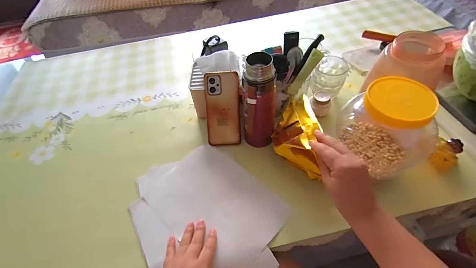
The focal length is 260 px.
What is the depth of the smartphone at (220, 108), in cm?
57.9
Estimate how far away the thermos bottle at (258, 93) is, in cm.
51.5
